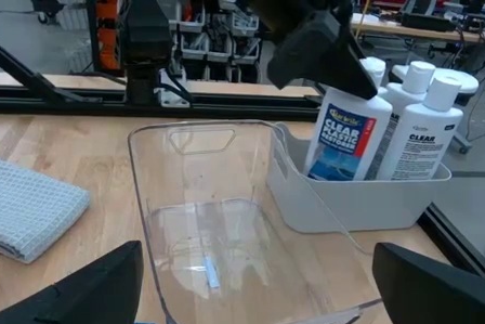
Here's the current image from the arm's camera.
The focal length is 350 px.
Measured from the fingertips, the grey bin at x=357, y=195 is 31.7 centimeters away.
